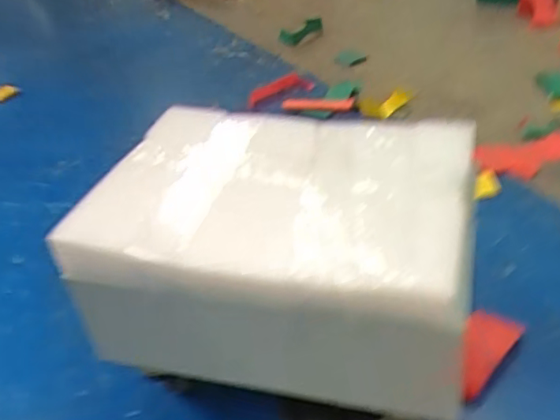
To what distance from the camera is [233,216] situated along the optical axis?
1.519ft

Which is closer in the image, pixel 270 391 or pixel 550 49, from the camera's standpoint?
pixel 270 391

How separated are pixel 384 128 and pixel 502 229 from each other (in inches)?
12.16

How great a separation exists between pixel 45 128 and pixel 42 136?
0.036 meters

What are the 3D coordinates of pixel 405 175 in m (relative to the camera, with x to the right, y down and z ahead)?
(0.100, -0.027, 0.456)

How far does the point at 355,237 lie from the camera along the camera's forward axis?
0.442m

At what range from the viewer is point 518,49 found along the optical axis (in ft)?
3.972

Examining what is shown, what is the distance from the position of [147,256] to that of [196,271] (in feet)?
0.127

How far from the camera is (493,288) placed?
64.3 centimetres

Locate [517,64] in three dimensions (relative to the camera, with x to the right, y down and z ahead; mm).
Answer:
(494, -302, 1159)

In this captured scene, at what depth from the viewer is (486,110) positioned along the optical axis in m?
1.012

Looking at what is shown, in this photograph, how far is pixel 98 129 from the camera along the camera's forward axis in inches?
46.00

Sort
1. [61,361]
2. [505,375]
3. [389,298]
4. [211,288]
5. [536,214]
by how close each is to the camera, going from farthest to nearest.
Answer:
1. [536,214]
2. [61,361]
3. [505,375]
4. [211,288]
5. [389,298]

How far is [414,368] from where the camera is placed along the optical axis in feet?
1.337

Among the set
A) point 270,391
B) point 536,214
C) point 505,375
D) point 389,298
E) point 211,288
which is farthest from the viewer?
point 536,214

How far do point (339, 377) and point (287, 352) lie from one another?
43 millimetres

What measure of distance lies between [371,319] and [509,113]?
2.505 feet

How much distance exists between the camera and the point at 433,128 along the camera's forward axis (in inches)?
18.95

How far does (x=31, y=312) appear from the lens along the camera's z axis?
0.730 meters

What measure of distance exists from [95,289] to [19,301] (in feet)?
1.148

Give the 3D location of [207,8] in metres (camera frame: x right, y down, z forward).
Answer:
(-0.230, -0.647, 1.844)

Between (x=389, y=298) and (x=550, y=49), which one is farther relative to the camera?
(x=550, y=49)

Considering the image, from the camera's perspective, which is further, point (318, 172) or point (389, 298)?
point (318, 172)
